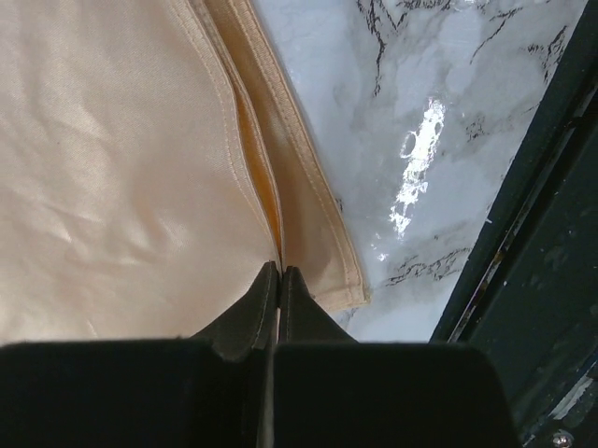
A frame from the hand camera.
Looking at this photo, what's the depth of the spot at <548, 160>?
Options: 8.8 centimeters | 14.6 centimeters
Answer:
14.6 centimeters
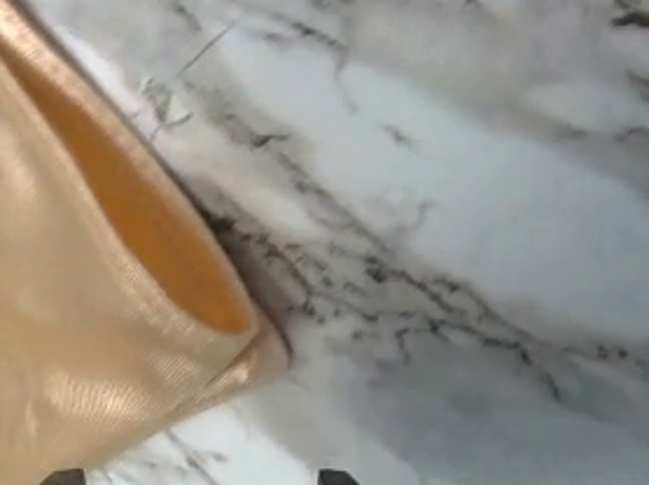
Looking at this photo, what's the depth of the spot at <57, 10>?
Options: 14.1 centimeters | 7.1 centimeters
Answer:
14.1 centimeters
